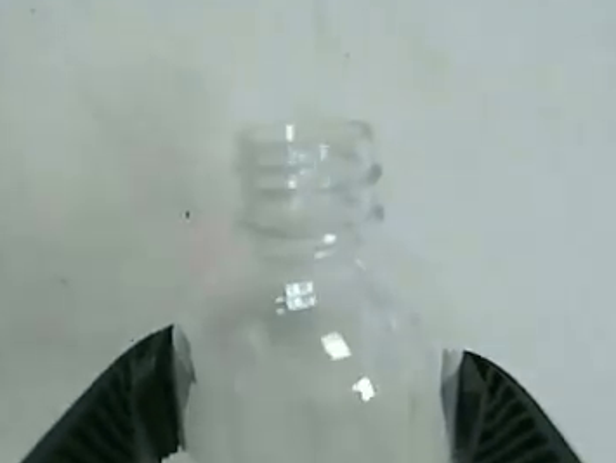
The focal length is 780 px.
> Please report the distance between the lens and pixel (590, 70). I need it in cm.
15.5 centimeters
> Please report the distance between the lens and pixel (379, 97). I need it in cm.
15.7 centimeters
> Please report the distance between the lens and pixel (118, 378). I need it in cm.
12.3 centimeters
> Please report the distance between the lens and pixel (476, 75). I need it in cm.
15.6 centimeters
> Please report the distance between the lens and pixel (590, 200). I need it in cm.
16.0 centimeters
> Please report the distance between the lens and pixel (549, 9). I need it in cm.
15.3 centimeters
